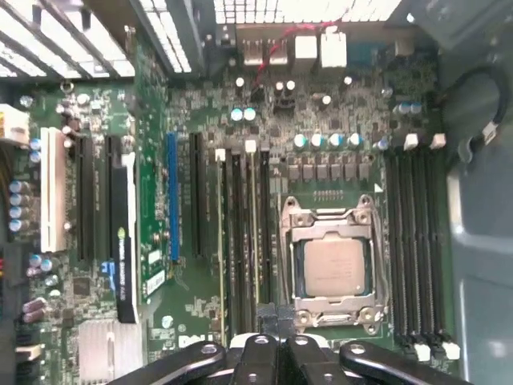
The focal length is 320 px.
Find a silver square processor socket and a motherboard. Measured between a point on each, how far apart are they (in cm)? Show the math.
Silver square processor socket: at (333, 258), depth: about 22.7 cm
Motherboard: at (179, 206), depth: about 23.3 cm
Difference across the image: about 11.8 cm
Depth difference = 23.3 - 22.7 = 0.6 cm
Straight-line distance = sqrt(difference across the image^2 + depth difference^2) = sqrt(11.8^2 + 0.6^2) = 11.8 cm
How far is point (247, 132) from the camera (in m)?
0.24
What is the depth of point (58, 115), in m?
0.23
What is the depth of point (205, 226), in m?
0.23
